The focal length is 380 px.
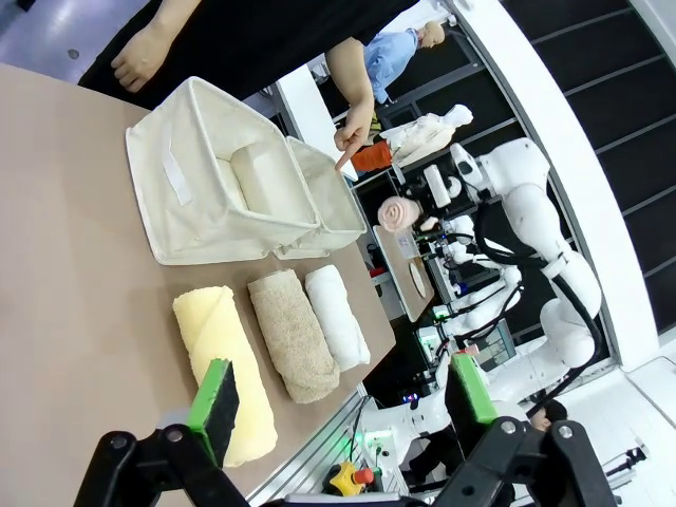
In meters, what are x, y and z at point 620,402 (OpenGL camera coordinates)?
(2.763, -1.398, -2.816)

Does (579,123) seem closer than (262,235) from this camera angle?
No

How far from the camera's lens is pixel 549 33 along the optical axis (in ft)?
10.65

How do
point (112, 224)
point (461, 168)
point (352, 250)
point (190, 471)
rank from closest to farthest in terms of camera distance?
point (190, 471) < point (112, 224) < point (461, 168) < point (352, 250)

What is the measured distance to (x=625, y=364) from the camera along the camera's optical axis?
10.636 feet

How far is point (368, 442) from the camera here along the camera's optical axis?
101.3 cm

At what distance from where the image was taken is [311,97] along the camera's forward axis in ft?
5.28

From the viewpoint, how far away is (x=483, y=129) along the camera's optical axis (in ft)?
12.75

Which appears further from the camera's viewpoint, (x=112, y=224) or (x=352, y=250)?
(x=352, y=250)

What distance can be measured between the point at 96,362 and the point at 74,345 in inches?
1.15

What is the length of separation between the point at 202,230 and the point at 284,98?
3.260 ft

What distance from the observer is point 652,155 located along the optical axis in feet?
9.76

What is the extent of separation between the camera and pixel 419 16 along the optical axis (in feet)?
11.04

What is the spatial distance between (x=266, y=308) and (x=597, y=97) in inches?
167.78

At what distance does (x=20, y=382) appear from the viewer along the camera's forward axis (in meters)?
0.23

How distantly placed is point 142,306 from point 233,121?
1.167 feet

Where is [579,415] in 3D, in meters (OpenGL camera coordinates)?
(2.411, -1.554, -3.055)

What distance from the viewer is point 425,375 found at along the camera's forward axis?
2.14 m

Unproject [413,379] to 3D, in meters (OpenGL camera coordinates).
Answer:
(0.449, -0.706, -2.147)

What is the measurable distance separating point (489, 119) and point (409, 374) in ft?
10.13

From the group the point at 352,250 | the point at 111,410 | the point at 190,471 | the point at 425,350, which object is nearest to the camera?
the point at 190,471

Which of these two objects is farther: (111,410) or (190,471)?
(111,410)

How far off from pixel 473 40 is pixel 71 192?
14.811 feet
